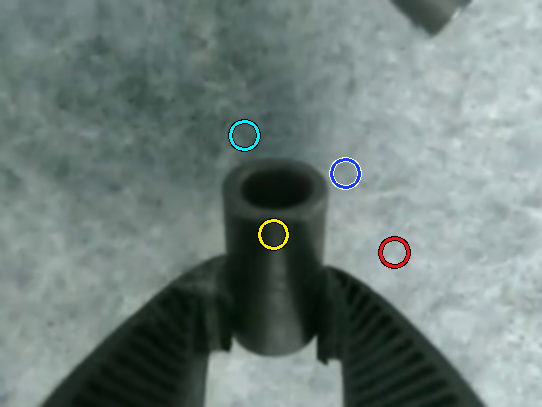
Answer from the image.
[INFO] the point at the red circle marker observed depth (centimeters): 15
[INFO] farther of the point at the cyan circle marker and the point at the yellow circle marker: point at the cyan circle marker
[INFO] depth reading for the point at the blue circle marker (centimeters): 15
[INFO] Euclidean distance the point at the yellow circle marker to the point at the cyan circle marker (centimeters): 5
